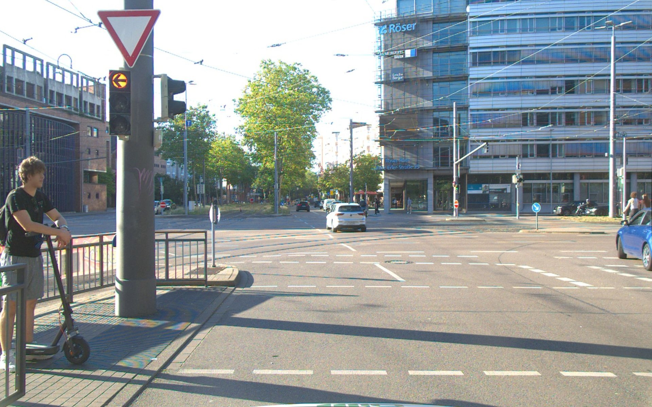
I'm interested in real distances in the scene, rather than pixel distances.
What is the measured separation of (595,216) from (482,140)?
20394 mm

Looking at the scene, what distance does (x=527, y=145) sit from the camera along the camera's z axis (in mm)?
59718

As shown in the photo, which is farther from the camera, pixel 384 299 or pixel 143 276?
pixel 384 299

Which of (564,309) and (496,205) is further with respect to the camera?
(496,205)

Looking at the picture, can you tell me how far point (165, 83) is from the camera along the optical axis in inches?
289

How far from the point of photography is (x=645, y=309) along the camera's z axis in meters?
8.19

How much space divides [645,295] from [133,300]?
8294 mm

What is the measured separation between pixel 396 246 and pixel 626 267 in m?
7.36

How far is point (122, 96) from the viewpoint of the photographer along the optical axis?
23.0ft

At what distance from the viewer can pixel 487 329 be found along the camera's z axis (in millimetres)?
6795

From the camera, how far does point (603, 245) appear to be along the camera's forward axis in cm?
1907

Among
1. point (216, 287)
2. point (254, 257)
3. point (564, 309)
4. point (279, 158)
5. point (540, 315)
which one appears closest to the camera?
point (540, 315)

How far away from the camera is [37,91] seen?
241ft

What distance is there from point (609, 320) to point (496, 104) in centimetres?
5581

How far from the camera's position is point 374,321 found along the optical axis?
7195 millimetres

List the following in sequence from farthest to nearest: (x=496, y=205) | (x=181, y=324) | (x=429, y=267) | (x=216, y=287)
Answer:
(x=496, y=205) > (x=429, y=267) > (x=216, y=287) > (x=181, y=324)

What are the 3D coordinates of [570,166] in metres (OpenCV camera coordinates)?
(25.77, -3.43, 59.08)

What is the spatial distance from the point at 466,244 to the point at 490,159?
1692 inches

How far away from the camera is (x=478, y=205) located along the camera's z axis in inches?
2465

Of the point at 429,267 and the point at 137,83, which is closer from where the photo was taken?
the point at 137,83

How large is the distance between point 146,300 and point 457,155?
185 ft

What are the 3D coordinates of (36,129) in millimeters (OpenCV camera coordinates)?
(-36745, -8407, 68236)

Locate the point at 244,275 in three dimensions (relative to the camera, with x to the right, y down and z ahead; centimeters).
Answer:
(-183, 151, 1154)
